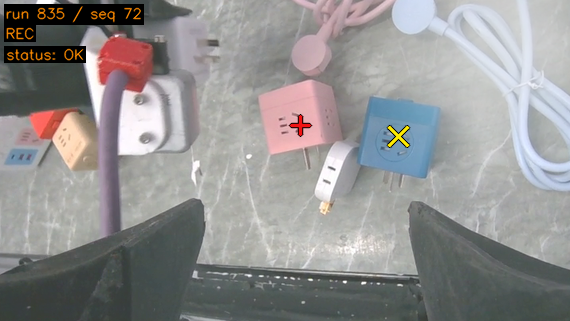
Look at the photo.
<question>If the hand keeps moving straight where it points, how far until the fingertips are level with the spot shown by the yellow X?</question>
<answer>Approx. 11.8 cm.</answer>
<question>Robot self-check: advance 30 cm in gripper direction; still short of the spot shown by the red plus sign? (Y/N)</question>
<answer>N.</answer>
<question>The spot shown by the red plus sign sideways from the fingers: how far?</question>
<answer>Something like 1.0 cm left.</answer>
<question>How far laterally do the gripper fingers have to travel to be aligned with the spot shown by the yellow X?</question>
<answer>It comes to 7.1 cm right.</answer>
